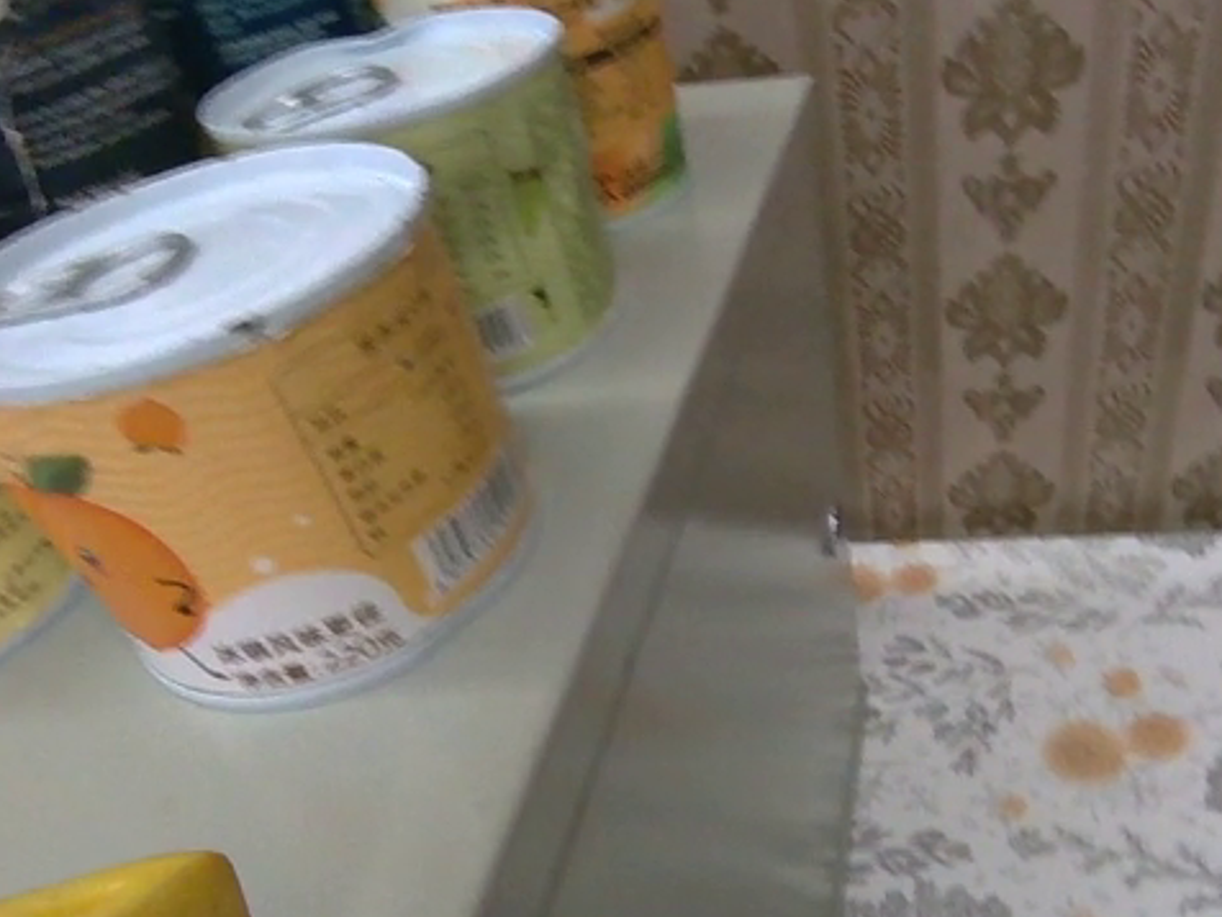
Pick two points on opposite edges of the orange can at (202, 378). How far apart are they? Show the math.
Physical span: about 9.2 cm
Edge pixels: (138, 185), (309, 700)
Apparent span = sqrt((309 - 138)^2 + (700 - 185)^2) = 543 px
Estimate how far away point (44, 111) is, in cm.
19.3
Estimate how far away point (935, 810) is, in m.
0.519
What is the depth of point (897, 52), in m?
0.495
